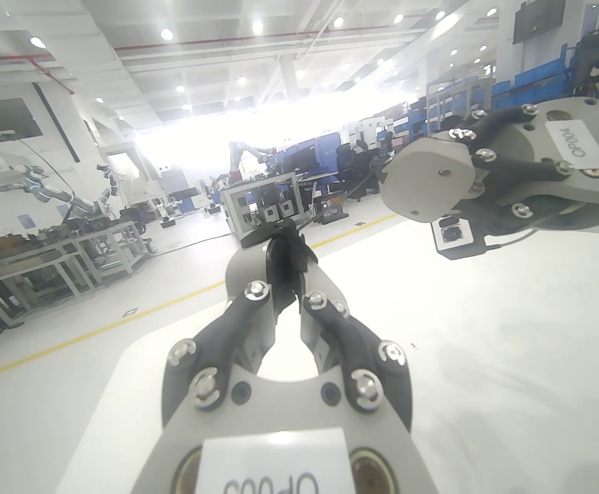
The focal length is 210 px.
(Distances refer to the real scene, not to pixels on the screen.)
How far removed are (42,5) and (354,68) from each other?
6846 millimetres

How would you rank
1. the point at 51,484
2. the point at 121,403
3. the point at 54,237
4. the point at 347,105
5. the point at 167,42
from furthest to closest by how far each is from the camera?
1. the point at 347,105
2. the point at 167,42
3. the point at 54,237
4. the point at 51,484
5. the point at 121,403

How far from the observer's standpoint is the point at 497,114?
129mm

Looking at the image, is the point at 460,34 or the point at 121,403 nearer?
the point at 121,403

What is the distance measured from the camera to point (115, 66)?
3893mm

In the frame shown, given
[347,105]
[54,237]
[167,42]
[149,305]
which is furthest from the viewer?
[347,105]

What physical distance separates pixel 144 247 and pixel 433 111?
7.246 meters

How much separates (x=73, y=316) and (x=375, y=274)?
355.5cm

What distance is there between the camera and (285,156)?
3.921 metres

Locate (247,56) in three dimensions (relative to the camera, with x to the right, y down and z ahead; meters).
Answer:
(-1.014, -4.709, 5.185)

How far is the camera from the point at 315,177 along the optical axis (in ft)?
12.088

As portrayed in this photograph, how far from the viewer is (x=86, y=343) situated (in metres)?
1.893

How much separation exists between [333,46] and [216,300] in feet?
23.725

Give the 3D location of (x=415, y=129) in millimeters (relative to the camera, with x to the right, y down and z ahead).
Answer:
(3280, -2972, 5349)

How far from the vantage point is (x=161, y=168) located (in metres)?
6.538

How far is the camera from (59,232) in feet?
10.624

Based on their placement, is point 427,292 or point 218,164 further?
point 218,164

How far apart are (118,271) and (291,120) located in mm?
6087

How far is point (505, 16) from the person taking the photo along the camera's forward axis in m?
4.524

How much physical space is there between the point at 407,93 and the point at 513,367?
27.088ft

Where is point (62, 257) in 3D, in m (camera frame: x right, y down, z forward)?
(-3.260, 0.166, 3.002)

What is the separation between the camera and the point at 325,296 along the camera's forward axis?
9.2 centimetres

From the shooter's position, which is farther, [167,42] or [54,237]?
[167,42]
